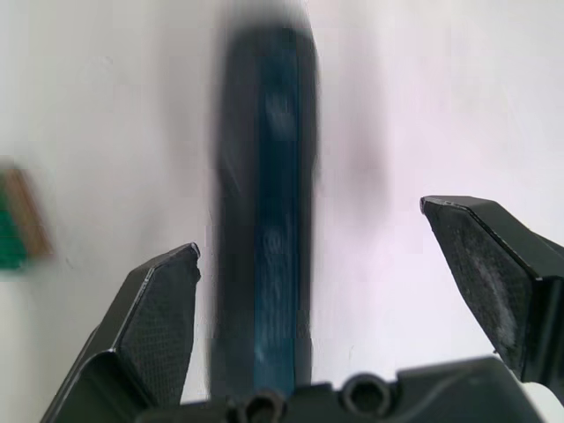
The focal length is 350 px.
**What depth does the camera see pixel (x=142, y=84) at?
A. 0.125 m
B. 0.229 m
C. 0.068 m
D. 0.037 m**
A. 0.125 m

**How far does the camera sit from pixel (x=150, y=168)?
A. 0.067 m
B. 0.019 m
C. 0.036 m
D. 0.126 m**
D. 0.126 m

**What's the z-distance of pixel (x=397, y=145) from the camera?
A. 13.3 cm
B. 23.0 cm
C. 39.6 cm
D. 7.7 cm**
A. 13.3 cm

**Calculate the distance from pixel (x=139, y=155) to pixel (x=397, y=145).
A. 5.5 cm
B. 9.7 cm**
B. 9.7 cm

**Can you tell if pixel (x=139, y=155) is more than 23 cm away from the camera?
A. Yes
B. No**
B. No

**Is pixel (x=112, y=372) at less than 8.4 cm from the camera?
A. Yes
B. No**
A. Yes

